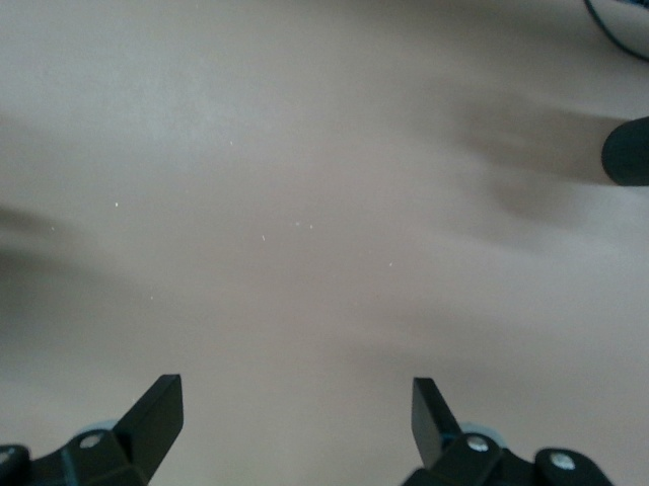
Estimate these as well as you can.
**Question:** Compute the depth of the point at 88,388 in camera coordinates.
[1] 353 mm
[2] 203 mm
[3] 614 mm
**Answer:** 3

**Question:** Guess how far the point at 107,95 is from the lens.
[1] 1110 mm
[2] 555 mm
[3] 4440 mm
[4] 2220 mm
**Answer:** 2

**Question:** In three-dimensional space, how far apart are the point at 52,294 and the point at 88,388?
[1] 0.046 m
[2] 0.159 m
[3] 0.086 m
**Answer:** 2

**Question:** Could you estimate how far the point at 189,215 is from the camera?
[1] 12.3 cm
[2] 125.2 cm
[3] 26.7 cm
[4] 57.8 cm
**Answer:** 4

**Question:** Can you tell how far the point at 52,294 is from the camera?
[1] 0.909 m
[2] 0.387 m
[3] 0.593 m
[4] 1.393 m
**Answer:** 3

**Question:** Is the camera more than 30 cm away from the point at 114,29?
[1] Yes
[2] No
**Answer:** 1

